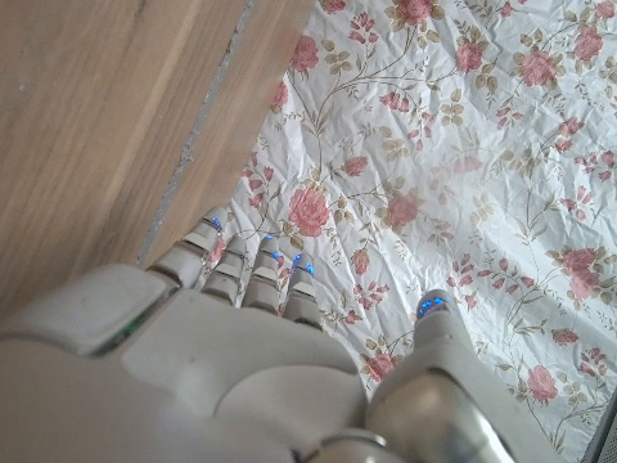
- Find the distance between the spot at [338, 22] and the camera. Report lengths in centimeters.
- It's about 53.3 centimeters away.
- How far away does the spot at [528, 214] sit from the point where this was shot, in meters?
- 0.564 meters or so.
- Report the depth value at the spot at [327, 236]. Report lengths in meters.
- Around 0.533 meters.
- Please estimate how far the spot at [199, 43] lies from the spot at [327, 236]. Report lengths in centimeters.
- Close to 36.8 centimeters.
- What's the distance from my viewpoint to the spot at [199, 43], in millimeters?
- That's 211 millimeters.
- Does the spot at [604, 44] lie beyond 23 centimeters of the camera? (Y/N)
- Y
